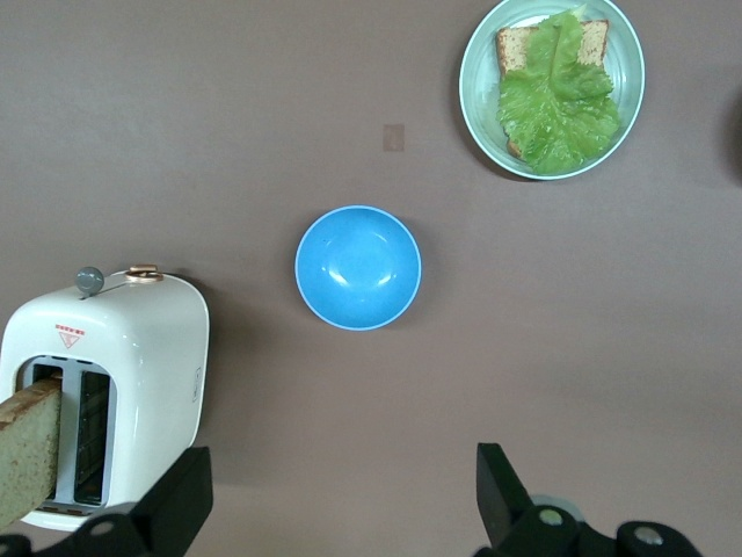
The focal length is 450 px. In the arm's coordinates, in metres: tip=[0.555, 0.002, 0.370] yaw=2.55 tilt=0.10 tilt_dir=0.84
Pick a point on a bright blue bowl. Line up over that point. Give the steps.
Bright blue bowl: at (359, 266)
Spot straight below the gripper: (369, 280)
Gap right in the image ≈ -0.011 m
Gap up in the image ≈ 0.017 m
Image right, in the arm's axes = (cos(yaw), sin(yaw)) = (cos(2.55), sin(2.55)) = (-0.830, 0.558)
Image up, in the arm's axes = (-sin(yaw), cos(yaw)) = (-0.558, -0.830)
Move = gap right × image right + gap up × image up = -0.011 × (-0.830, 0.558) + 0.017 × (-0.558, -0.830) = (0.000, -0.020) m
Goal = tip + move = (0.555, 0.002) + (0.000, -0.020) = (0.555, -0.018) m
Distance to move = √(0.000² + (-0.020)²) = 0.02000 m
Lined up to begin with (within 0.02 m)? 0.02000 ≥ 0.02, so no
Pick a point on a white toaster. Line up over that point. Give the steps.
White toaster: at (128, 345)
Spot straight below the gripper: (369, 280)
Gap right in the image ≈ -0.208 m
Gap up in the image ≈ -0.028 m
Image right, in the arm's axes = (cos(yaw), sin(yaw)) = (cos(2.55), sin(2.55)) = (-0.830, 0.558)
Image up, in the arm's axes = (-sin(yaw), cos(yaw)) = (-0.558, -0.830)
Move = gap right × image right + gap up × image up = -0.208 × (-0.830, 0.558) + (-0.028) × (-0.558, -0.830) = (0.188, -0.093) m
Goal = tip + move = (0.555, 0.002) + (0.188, -0.093) = (0.743, -0.091) m
Distance to move = √(0.188² + (-0.093)²) = 0.210 m
Lined up to begin with (within 0.02 m)? 0.210 ≥ 0.02, so no
